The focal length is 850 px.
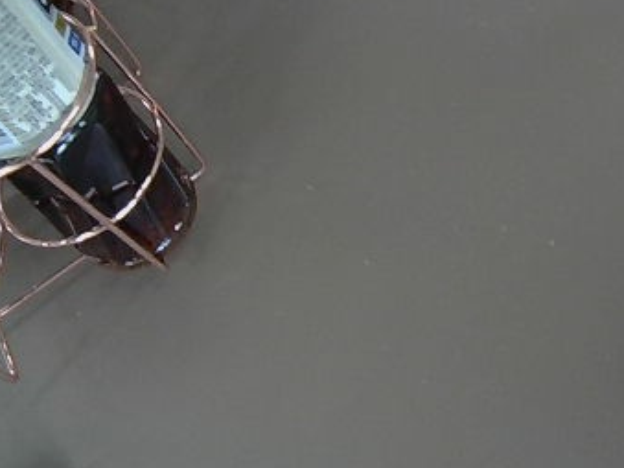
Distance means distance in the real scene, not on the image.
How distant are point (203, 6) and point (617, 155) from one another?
273 millimetres

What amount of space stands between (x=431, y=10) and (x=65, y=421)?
0.937ft

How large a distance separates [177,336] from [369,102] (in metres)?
0.155

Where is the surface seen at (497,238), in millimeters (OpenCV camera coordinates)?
(85, 2, 386)

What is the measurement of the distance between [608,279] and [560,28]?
0.435 feet

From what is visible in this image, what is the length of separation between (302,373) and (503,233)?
0.115 metres

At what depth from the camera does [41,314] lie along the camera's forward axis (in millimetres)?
489

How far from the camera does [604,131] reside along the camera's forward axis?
381mm

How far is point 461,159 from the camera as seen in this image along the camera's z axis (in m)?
0.408

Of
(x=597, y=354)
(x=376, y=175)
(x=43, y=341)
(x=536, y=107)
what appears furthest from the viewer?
(x=43, y=341)

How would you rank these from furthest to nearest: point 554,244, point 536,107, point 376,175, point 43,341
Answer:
1. point 43,341
2. point 376,175
3. point 536,107
4. point 554,244

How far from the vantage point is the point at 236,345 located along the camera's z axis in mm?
428

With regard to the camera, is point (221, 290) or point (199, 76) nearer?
point (221, 290)

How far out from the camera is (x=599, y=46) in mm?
397

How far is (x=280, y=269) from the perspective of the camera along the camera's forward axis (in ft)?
1.414

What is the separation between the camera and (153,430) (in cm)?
43.1

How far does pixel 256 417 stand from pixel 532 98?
0.659ft

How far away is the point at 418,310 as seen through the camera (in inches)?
15.41

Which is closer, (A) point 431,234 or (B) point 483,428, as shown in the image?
(B) point 483,428

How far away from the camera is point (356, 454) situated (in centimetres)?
38.1

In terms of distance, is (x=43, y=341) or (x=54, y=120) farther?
(x=43, y=341)

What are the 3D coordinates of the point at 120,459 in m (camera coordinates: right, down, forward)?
(-0.092, 0.109, 0.434)

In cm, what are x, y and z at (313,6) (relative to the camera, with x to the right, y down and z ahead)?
(0.1, -13.0, 48.4)
